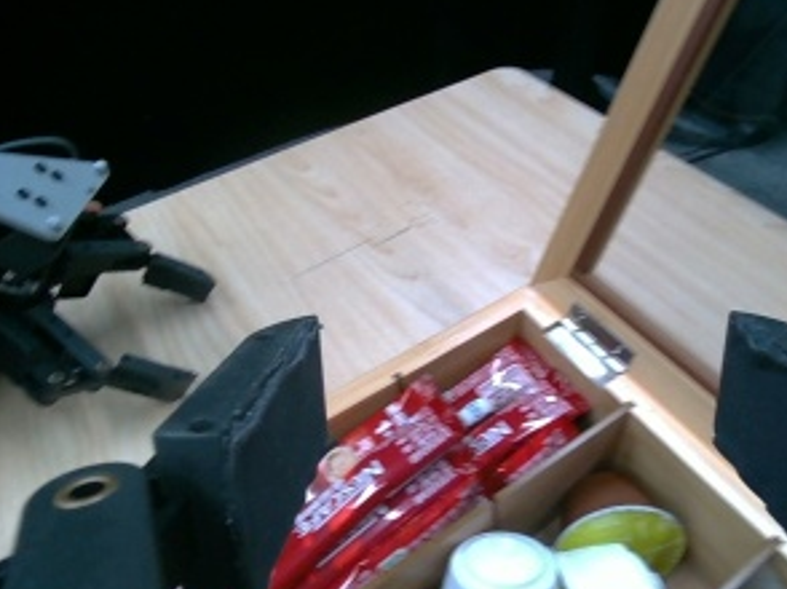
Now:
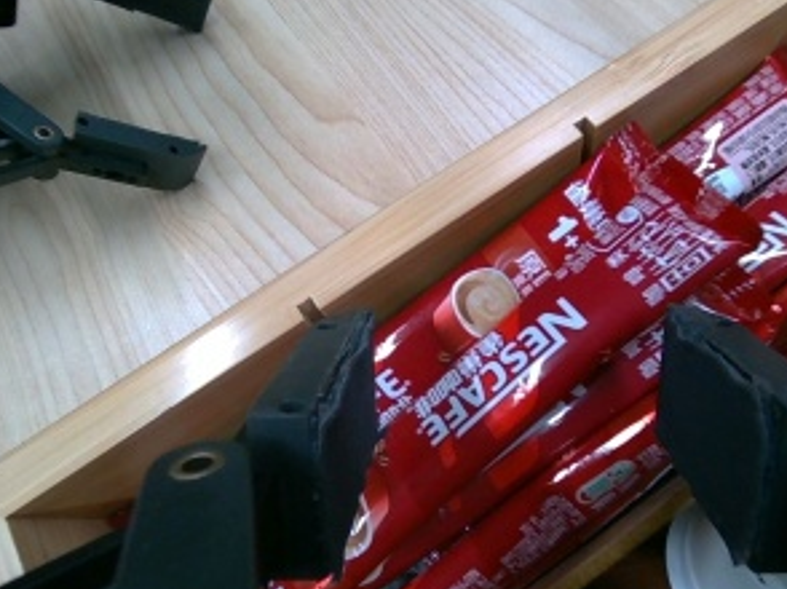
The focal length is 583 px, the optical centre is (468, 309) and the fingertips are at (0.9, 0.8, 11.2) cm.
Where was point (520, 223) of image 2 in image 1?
[363, 424]
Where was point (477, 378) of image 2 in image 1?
[329, 501]
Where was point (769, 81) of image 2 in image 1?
[508, 354]
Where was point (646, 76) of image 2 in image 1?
[430, 353]
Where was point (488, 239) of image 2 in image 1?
[347, 432]
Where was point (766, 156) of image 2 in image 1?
[502, 393]
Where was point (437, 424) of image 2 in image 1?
[305, 526]
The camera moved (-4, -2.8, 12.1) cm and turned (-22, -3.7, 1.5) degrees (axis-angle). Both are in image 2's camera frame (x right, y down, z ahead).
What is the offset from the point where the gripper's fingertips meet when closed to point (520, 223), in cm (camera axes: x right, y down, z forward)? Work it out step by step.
In image 1: (363, 424)
Lens distortion: small
Without the rotation = (363, 424) rotated by (22, 3.7, -1.5) degrees = (402, 199)
Disparity in x = 402 − 520 = -118 px
Pixels from centre = 402 − 468 = -66 px
Depth = (focal length × move right − pixels from centre × move ahead) ÷ disparity = (583 × (-4) − (-66) × 12.1) ÷ (-118) = (-2332 − (-798.6)) ÷ (-118) = -1533.4 ÷ (-118) = 13.0 cm
Right of the camera = (x − centre x) × depth ÷ focal length = (520 − 468) × 13.0 ÷ 583 = 1.2 cm
Down from the camera = (y − centre y) × depth ÷ focal length = (223 − 309) × 13.0 ÷ 583 = -1.9 cm
Offset = (right, down, depth) − fingertips = (1.2, -1.9, 13.0) − (0.9, 0.8, 11.2) = (0.3, -2.7, 1.8) cm
Between the fingers? no
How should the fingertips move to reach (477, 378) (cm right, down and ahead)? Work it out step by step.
In image 1: (329, 501)
Lens distortion: small
Without the rotation = (329, 501) rotated by (22, 3.7, -1.5) degrees = (376, 272)
Disparity in y = 272 − 378 = -106 px
Pixels from centre = 272 − 309 = -37 px
Depth = (focal length × move down − pixels from centre × move ahead) ÷ disparity = (583 × (-2.8) − (-37) × 12.1) ÷ (-106) = (-1632.4 − (-447.7)) ÷ (-106) = -1184.7 ÷ (-106) = 11.2 cm
Right of the camera = (x − centre x) × depth ÷ focal length = (477 − 468) × 11.2 ÷ 583 = 0.2 cm
Down from the camera = (y − centre y) × depth ÷ focal length = (378 − 309) × 11.2 ÷ 583 = 1.3 cm
Offset = (right, down, depth) − fingertips = (0.2, 1.3, 11.2) − (0.9, 0.8, 11.2) = (-0.7, 0.5, 0.0) cm
Between the fingers? yes
